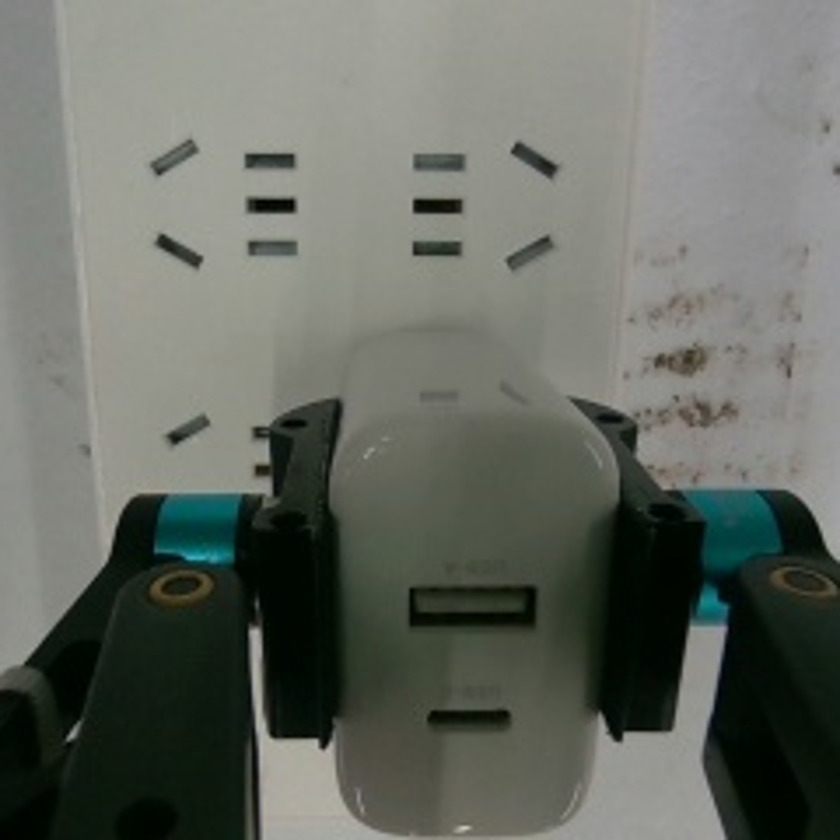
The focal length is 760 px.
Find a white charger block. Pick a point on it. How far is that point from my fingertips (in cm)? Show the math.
Where the fingertips would meet: at (426, 463), depth: about 11.2 cm
White charger block: at (474, 467), depth: about 7.6 cm
Forward = object depth - fingertip depth = 7.6 - 11.2 = -3.6 cm
Right of the fingertips: about 0.2 cm
Down from the fingertips: about -0.2 cm
Distance = sqrt(forward^2 + right^2 + down^2) = sqrt((-3.6)^2 + 0.2^2 + (-0.2)^2) = 3.6 cm
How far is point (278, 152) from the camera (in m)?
0.113
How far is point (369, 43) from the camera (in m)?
0.110
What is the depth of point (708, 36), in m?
0.136
